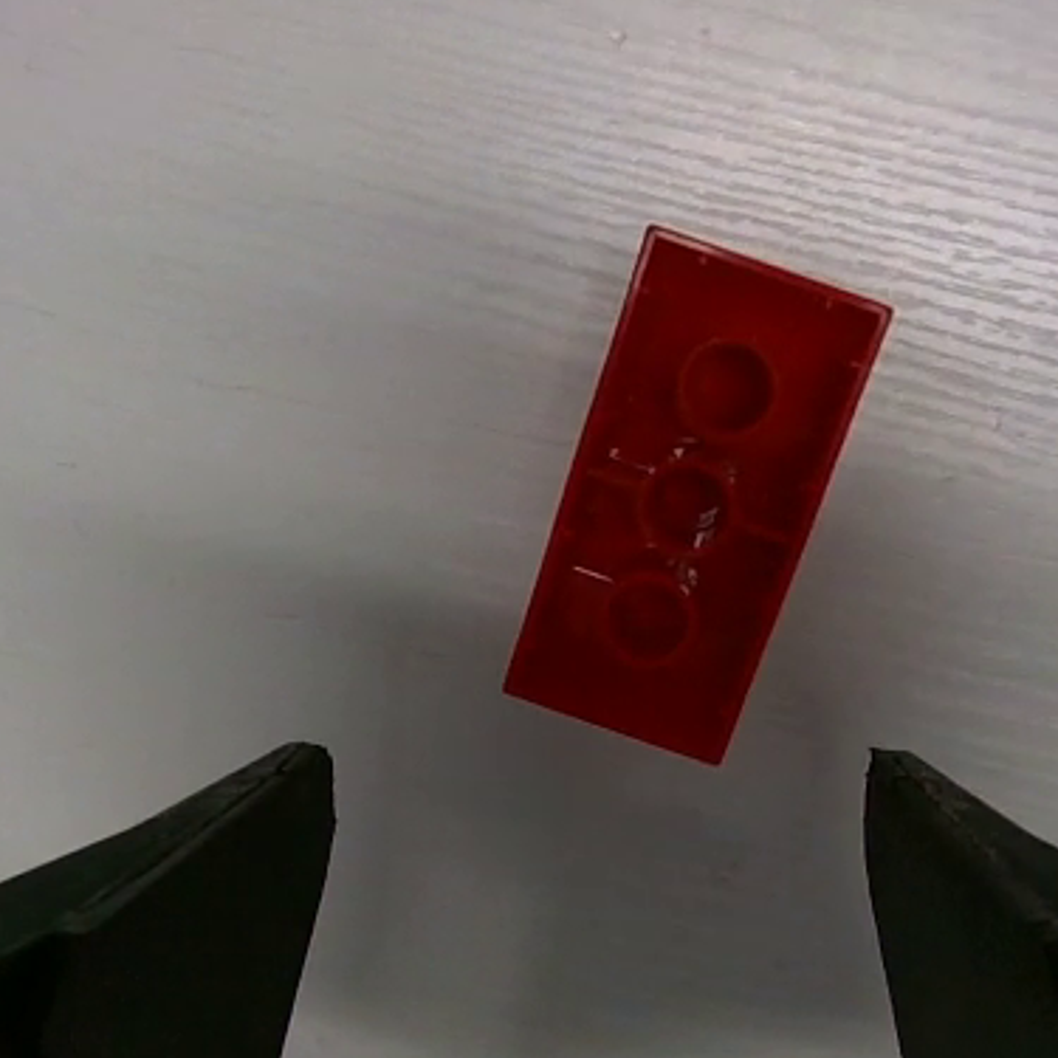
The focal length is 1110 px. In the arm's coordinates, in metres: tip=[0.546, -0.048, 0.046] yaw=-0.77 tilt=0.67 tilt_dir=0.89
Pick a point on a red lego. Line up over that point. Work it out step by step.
Red lego: pixel (740, 362)
Where the gripper would land: (611, 721)
Offset right in the image ≈ 0.018 m
Offset up in the image ≈ 0.053 m
Image right, in the arm's axes = (cos(yaw), sin(yaw)) = (cos(-0.77), sin(-0.77)) = (0.718, -0.696)
Image up, in the arm's axes = (-sin(yaw), cos(yaw)) = (0.696, 0.718)
Move = offset right · image right + offset up · image up = 0.018 · (0.718, -0.696) + 0.053 · (0.696, 0.718) = (0.050, 0.026) m
Target = tip + move = (0.546, -0.048) + (0.050, 0.026) = (0.596, -0.022) m
Distance to move = √(0.050² + 0.026²) = 0.056 m
Lined up before the move (within 0.02 m)? 0.056 ≥ 0.02, so no
